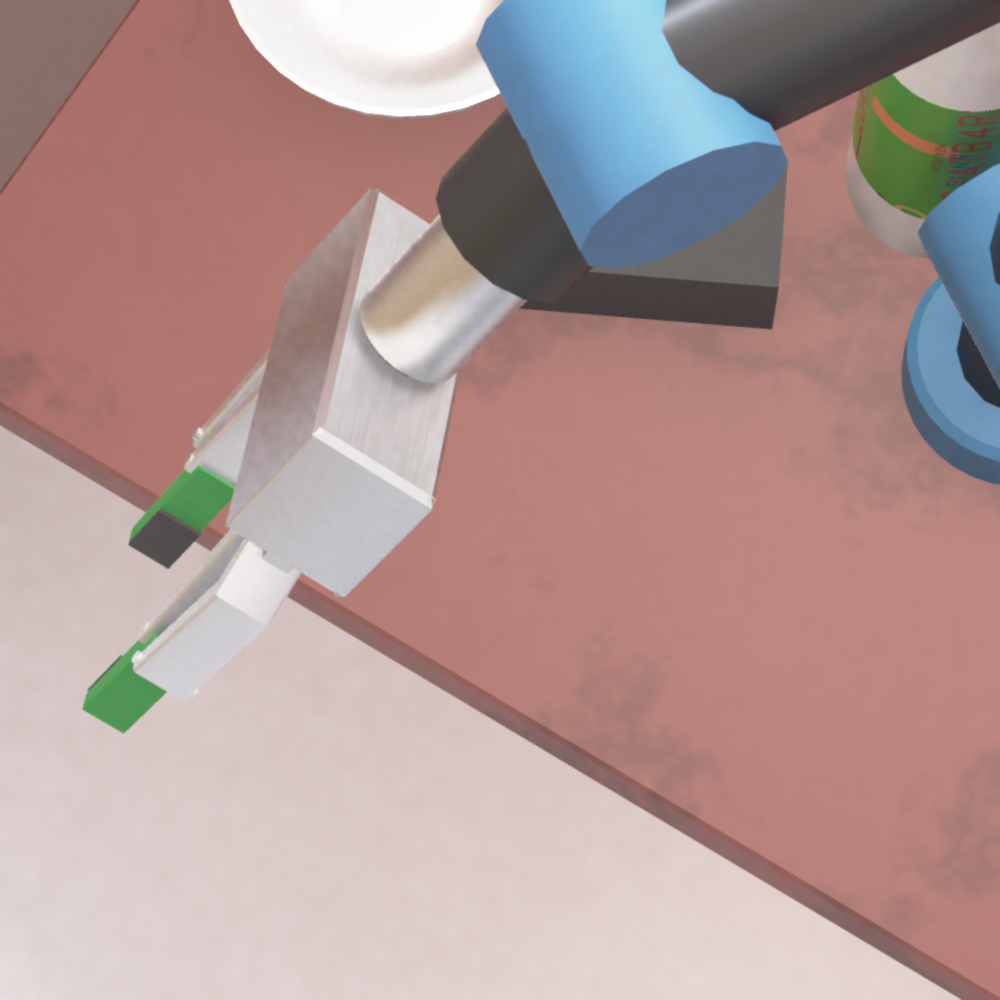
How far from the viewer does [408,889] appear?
2493 mm

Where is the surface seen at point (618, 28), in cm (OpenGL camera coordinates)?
(3.8, 14.9, -134.5)

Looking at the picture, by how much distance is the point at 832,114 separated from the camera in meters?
1.81

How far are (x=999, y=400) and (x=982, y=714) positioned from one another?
5.03 inches

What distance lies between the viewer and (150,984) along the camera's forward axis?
8.121 feet

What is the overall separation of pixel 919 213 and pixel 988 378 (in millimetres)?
83

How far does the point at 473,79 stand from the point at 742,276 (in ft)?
0.51

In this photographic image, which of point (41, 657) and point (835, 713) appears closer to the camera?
point (835, 713)

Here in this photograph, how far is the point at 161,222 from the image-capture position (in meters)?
1.80

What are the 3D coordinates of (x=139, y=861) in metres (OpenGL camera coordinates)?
(-0.212, -0.213, -2.499)

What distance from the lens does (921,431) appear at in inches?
69.18

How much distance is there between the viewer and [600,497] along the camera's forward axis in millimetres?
1757

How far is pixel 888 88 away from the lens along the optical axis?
1.67 metres

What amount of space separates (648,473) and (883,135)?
0.566 ft

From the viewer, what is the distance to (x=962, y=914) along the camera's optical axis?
169.8cm

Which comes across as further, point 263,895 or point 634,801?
point 263,895

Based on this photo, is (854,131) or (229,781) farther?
(229,781)

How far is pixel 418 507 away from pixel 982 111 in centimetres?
35.6

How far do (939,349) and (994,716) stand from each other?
0.498 feet

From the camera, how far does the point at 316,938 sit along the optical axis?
8.149 ft

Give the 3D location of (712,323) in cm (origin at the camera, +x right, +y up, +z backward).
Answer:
(8.9, 7.4, -178.0)
